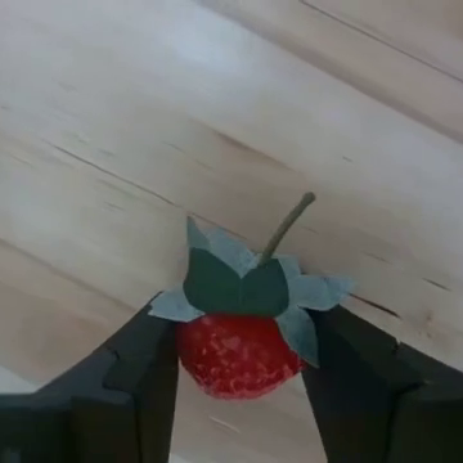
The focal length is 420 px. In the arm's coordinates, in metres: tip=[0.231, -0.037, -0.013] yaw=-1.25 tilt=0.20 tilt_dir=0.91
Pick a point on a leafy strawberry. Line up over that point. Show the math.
Leafy strawberry: pixel (248, 345)
Going straight down, the gripper lands at: (236, 305)
Gap right in the picture ≈ 0.003 m
Gap up in the picture ≈ -0.002 m
Picture right, in the arm's axes = (cos(yaw), sin(yaw)) = (cos(-1.25), sin(-1.25)) = (0.315, -0.949)
Picture up, in the arm's axes = (-sin(yaw), cos(yaw)) = (0.949, 0.315)
Move = gap right × picture right + gap up × picture up = 0.003 × (0.315, -0.949) + (-0.002) × (0.949, 0.315) = (-0.001, -0.003) m
Target = tip + move = (0.231, -0.037) + (-0.001, -0.003) = (0.230, -0.040) m
Distance to move = √((-0.001)² + (-0.003)²) = 0.003 m
Lined up before moving (within 0.02 m)? 0.003 < 0.02, so yes
